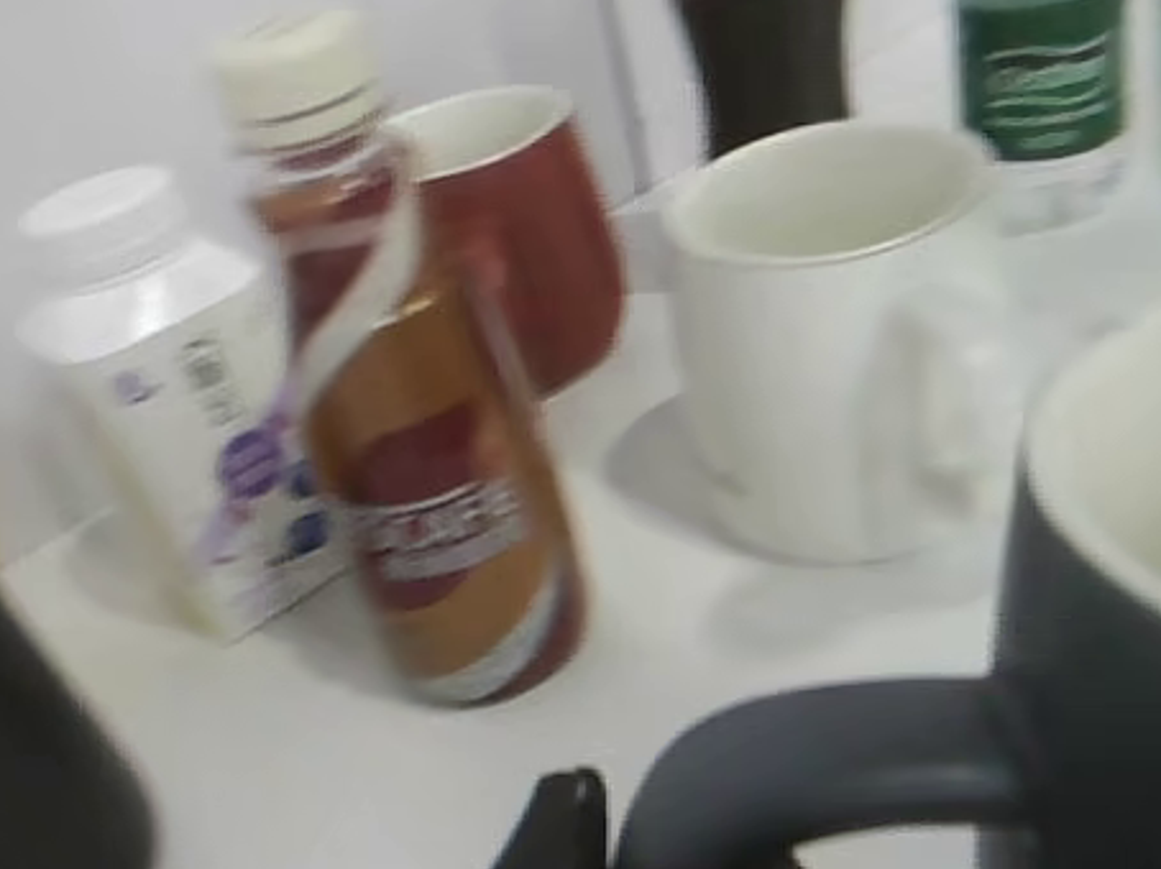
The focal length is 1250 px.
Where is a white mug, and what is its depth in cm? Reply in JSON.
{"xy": [845, 315], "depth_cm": 28.6}
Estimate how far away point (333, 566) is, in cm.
36.8
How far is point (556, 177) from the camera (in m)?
0.40
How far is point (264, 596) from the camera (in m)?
0.36
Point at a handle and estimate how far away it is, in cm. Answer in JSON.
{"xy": [776, 775], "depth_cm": 9.3}
